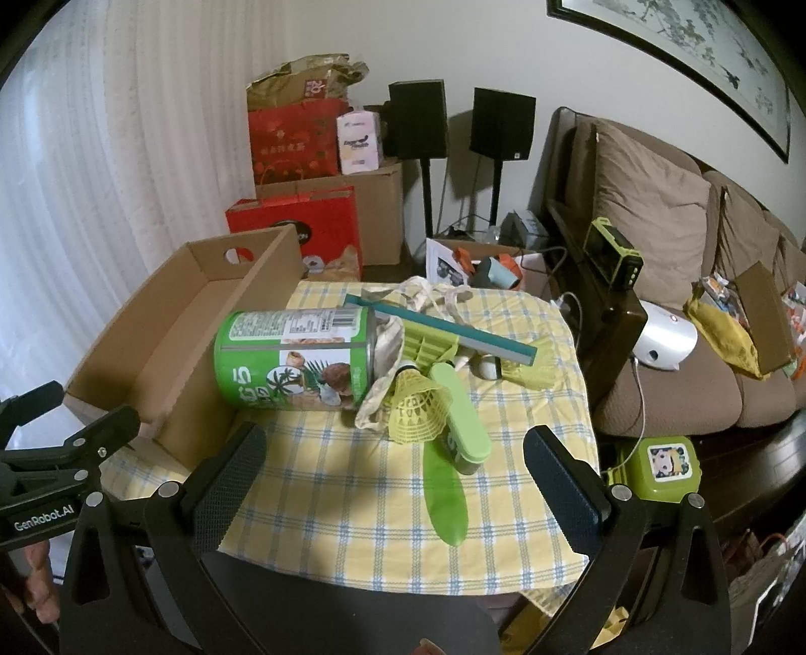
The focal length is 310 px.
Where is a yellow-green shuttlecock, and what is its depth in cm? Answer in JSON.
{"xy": [418, 414], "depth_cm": 28.1}
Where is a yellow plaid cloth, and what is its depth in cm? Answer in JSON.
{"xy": [334, 508], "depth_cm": 23.1}
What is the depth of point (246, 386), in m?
0.254
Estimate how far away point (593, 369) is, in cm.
52.4
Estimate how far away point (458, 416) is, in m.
0.253
